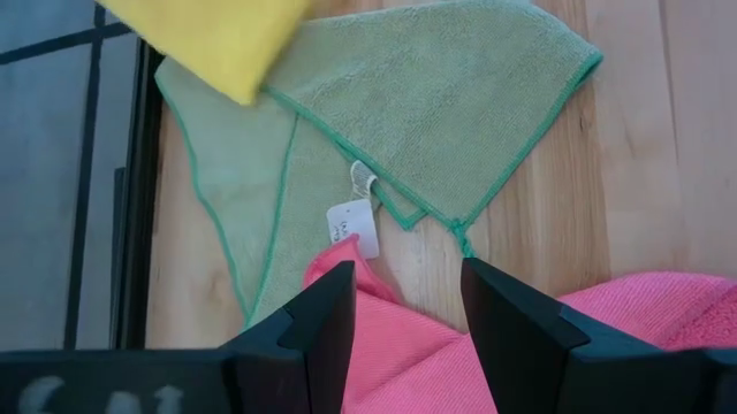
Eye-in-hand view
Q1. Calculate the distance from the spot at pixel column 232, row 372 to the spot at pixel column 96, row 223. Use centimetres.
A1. Looks like 200.7 centimetres.

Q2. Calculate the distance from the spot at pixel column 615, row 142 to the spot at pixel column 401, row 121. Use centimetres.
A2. Looks like 15.2 centimetres.

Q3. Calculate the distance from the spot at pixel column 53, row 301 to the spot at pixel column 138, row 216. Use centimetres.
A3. Looks like 181.9 centimetres.

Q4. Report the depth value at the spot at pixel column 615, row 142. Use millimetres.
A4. The spot at pixel column 615, row 142 sits about 254 millimetres away.

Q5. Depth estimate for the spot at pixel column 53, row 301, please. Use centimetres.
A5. The camera is 166.7 centimetres from the spot at pixel column 53, row 301.

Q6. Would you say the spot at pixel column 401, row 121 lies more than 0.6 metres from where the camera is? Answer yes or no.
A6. No.

